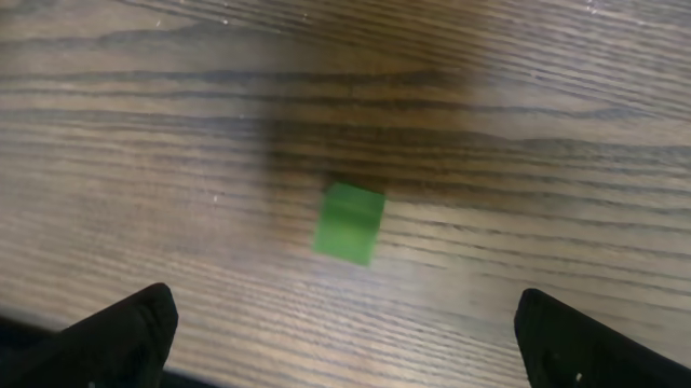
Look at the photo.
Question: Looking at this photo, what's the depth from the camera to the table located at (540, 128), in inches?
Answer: 5.9

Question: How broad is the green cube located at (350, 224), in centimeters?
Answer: 2.5

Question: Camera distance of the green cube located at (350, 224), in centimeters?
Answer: 14.6

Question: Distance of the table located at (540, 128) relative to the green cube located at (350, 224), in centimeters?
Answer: 9.0

